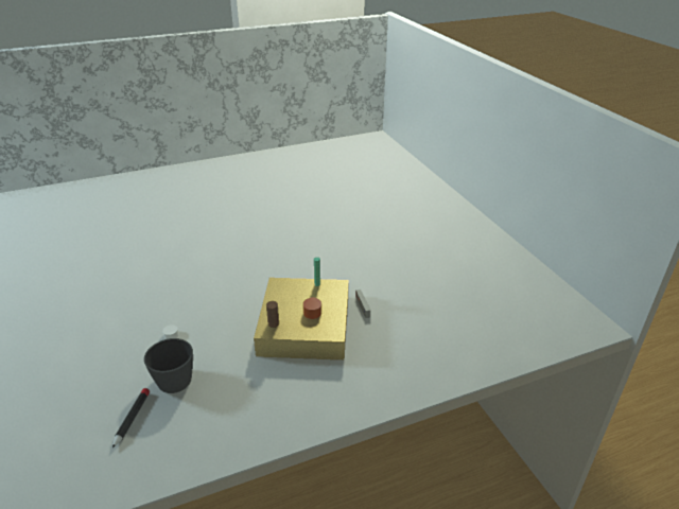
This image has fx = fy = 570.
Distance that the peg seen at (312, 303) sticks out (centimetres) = 2.3
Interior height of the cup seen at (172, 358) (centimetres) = 5.9
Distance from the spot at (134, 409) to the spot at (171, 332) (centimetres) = 18.8
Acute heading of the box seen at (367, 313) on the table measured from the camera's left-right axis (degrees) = 75
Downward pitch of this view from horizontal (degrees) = 35
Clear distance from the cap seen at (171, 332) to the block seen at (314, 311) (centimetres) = 16.0
